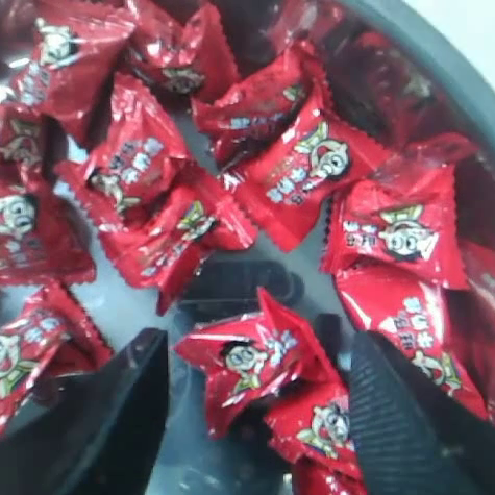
Give the sideways, vertical and forward/back distances from the fingertips to the red candy @ <82, 39>.
Answer:
That's 0.045m to the left, 0.071m up and 0.038m forward.
